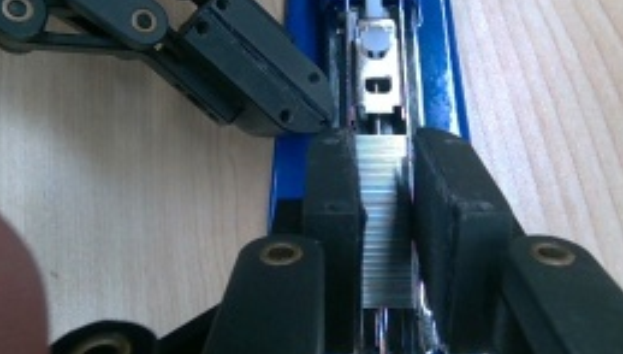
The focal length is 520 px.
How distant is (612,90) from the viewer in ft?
0.503

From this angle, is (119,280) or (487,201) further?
(119,280)

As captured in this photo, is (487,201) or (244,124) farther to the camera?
(244,124)

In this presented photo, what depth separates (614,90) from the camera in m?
0.153

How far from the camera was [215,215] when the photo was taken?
15.2 centimetres

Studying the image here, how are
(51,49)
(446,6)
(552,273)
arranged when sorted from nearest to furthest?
(552,273) < (51,49) < (446,6)

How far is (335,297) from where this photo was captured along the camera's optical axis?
2.95 inches

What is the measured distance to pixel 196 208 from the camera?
153mm

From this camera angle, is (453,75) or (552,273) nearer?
(552,273)

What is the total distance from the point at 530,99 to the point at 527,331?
0.110m

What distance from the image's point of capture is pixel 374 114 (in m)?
0.111

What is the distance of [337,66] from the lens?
13.6 centimetres

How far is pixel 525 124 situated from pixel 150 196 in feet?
0.369

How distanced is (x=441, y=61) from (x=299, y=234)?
9.0cm

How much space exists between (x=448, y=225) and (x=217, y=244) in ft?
0.295

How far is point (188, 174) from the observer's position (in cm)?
15.5

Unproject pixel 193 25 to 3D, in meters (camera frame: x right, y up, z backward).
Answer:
(-0.024, 0.032, -0.109)

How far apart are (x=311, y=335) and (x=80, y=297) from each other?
112mm

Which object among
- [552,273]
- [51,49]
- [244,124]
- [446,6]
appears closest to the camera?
[552,273]

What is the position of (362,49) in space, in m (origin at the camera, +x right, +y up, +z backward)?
(0.012, 0.031, -0.125)

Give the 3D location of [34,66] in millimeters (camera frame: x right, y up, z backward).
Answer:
(-86, 35, -166)

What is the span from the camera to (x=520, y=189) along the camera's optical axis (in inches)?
5.83

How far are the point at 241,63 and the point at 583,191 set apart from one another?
103 millimetres
